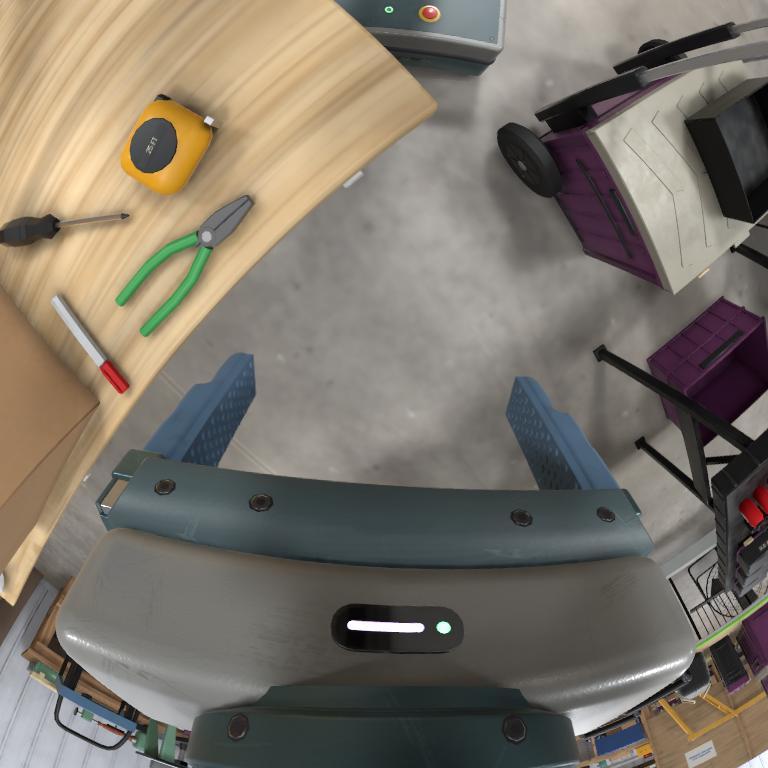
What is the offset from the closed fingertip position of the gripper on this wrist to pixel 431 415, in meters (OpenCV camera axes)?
(0.167, 0.110, 1.200)

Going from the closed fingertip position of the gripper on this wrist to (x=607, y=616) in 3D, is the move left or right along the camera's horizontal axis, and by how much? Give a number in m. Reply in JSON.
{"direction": "right", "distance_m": 0.037}

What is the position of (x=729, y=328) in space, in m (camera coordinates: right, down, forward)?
(1.255, -0.202, 1.016)

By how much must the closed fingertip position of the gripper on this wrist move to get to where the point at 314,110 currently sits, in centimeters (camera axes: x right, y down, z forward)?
(-5.7, -22.4, 9.7)

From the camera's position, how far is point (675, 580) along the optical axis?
2.080 metres

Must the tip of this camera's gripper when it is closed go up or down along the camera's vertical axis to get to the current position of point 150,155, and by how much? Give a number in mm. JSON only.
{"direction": "up", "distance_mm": 183}

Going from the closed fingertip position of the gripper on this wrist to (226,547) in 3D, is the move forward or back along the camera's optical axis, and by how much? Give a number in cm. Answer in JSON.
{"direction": "back", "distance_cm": 10.4}

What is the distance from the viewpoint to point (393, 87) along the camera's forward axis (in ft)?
0.827

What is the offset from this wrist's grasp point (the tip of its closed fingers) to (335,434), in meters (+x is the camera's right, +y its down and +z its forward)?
(-0.176, 0.183, 1.239)

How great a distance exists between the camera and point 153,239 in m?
0.307

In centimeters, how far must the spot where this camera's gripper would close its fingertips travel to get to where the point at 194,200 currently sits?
26.8

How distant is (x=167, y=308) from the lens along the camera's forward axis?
328 millimetres

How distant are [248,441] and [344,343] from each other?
1.827 ft

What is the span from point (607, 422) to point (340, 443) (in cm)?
106.1

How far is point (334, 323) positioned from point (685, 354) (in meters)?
1.256

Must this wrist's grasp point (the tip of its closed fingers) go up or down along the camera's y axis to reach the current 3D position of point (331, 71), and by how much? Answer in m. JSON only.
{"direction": "up", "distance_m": 0.255}

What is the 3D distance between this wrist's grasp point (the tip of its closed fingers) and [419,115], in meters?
0.242

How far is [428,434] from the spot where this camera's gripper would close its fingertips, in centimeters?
126.2

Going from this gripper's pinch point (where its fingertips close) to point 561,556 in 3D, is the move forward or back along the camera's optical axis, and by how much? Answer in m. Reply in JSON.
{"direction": "back", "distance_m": 0.102}

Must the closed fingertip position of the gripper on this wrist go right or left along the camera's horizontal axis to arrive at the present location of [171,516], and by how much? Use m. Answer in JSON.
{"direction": "left", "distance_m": 0.039}
